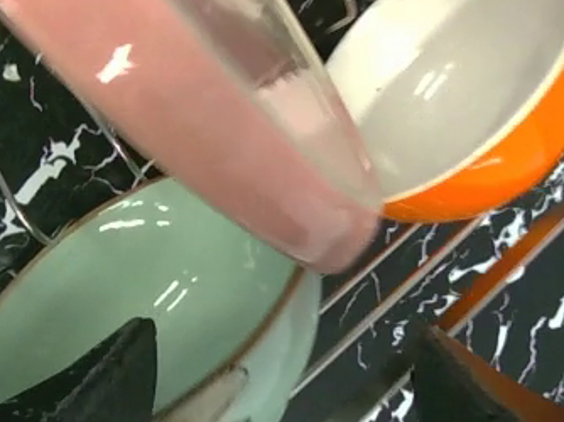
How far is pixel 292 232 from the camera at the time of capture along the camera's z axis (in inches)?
4.83

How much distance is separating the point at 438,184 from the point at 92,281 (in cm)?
12.1

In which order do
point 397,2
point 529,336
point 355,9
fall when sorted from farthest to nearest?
point 529,336 > point 355,9 > point 397,2

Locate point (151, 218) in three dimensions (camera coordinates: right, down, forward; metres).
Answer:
(-0.047, 0.003, 0.238)

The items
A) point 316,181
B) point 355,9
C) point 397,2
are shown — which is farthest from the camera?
point 355,9

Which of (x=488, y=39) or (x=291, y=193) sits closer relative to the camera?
(x=291, y=193)

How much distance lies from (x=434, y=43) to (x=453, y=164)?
0.245 feet

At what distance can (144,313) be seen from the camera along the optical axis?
227 mm

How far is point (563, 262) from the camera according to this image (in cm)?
37.1

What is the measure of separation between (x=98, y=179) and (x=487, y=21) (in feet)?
0.54

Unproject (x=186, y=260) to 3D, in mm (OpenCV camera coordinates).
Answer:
(-33, 17, 230)

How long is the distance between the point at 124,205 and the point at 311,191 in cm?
13.5

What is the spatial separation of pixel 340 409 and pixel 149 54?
0.862 feet

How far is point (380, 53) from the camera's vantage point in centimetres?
26.1

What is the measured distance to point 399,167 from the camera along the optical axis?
0.695ft

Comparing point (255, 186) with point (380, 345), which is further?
point (380, 345)

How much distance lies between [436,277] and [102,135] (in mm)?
179

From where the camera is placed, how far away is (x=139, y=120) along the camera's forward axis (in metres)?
0.09

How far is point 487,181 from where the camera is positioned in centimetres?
19.5

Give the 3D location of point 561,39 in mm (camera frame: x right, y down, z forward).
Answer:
(80, -49, 190)

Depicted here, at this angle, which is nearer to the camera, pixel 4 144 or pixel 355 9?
pixel 4 144

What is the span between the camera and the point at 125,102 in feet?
0.30

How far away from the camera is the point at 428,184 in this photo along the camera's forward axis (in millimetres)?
196
